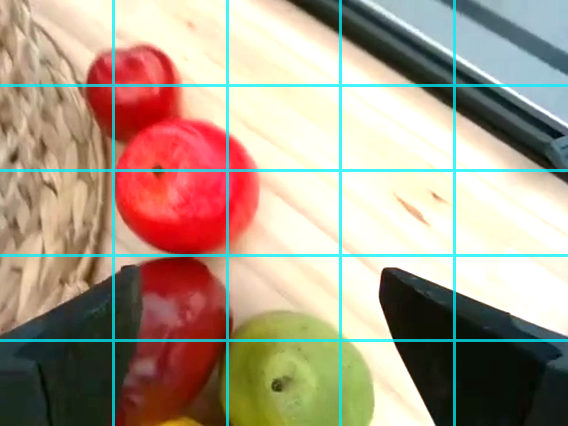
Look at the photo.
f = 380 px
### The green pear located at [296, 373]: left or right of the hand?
right

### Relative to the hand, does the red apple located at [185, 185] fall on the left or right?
left

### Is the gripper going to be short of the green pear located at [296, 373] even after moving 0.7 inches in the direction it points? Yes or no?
yes

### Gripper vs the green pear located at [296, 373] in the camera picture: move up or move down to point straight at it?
down

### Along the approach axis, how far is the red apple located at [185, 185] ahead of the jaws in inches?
3.5 inches

